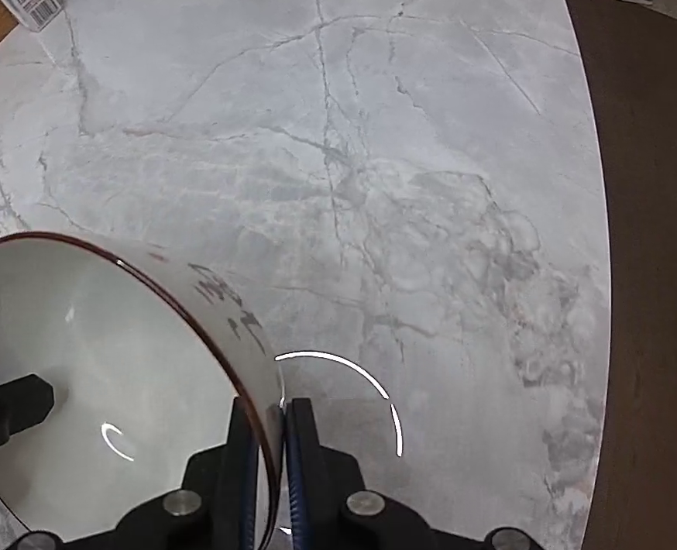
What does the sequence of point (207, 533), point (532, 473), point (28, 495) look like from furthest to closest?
point (532, 473) → point (28, 495) → point (207, 533)

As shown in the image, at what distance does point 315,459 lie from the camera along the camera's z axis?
0.313ft

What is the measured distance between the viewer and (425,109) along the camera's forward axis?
324 mm

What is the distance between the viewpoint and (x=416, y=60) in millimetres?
339

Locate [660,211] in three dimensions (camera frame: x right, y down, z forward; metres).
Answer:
(0.931, -0.184, 1.129)

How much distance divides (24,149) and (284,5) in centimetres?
25.8

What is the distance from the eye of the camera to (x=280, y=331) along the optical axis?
0.281 meters

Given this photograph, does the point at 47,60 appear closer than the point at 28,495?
No

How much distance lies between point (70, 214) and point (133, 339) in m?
0.196

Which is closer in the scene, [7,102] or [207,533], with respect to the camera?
[207,533]

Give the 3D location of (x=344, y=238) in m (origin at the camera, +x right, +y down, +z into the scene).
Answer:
(0.004, -0.022, 0.297)

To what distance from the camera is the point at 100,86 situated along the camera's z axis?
1.142ft

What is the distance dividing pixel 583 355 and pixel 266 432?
0.771ft

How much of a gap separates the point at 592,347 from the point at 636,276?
40.32 inches

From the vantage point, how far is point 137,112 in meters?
0.336

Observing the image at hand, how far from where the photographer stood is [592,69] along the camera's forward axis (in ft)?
4.148

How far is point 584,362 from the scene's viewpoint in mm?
268

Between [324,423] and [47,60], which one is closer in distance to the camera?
[324,423]

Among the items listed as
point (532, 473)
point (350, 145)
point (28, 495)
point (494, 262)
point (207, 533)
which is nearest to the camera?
point (207, 533)

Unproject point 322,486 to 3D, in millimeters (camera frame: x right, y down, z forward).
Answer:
(-2, 41, 87)

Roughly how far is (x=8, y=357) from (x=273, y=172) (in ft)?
0.691

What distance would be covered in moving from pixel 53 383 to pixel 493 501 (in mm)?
240

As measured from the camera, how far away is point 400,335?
0.278 metres
